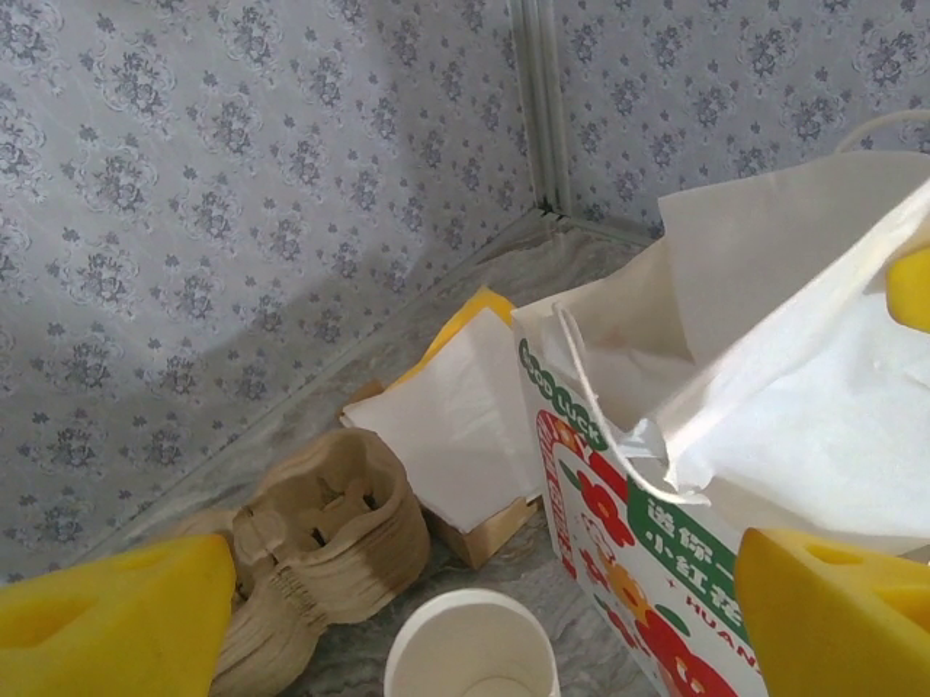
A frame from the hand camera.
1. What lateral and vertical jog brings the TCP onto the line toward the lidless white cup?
left 0.003 m, then down 0.234 m
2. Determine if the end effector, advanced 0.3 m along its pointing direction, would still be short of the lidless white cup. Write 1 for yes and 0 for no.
0
